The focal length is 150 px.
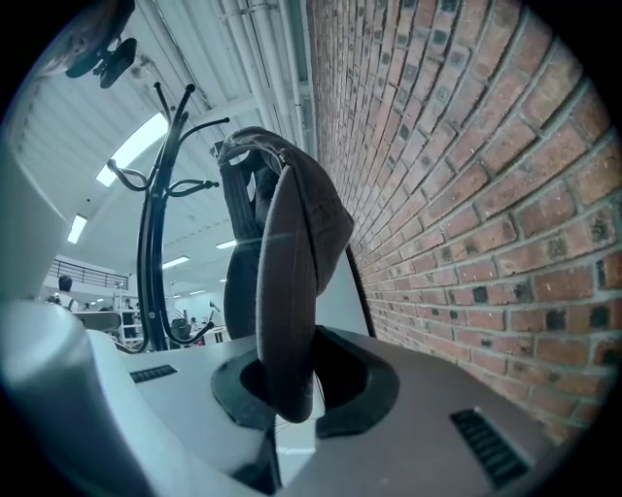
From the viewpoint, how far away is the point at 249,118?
1.303 meters

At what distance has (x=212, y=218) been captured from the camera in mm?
2750

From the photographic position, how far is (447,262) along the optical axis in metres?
0.313

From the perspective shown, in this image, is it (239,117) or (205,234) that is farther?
(205,234)

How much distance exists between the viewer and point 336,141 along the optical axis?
0.887m

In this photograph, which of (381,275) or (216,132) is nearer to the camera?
(381,275)

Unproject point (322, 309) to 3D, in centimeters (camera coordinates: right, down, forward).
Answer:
(7.9, 47.2, 106.6)

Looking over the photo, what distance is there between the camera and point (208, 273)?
11.830 ft

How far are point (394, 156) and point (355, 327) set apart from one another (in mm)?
1106

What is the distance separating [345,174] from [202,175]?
2.095 meters

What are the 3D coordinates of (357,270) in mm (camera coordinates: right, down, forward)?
(391, 199, 1227)

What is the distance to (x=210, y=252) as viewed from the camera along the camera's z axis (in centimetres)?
330.4

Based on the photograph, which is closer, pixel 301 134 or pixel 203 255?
pixel 301 134

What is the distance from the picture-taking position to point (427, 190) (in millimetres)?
330

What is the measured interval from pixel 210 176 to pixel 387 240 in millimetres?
2453

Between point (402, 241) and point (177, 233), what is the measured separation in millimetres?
3960

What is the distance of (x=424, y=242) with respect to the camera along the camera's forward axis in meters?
0.395
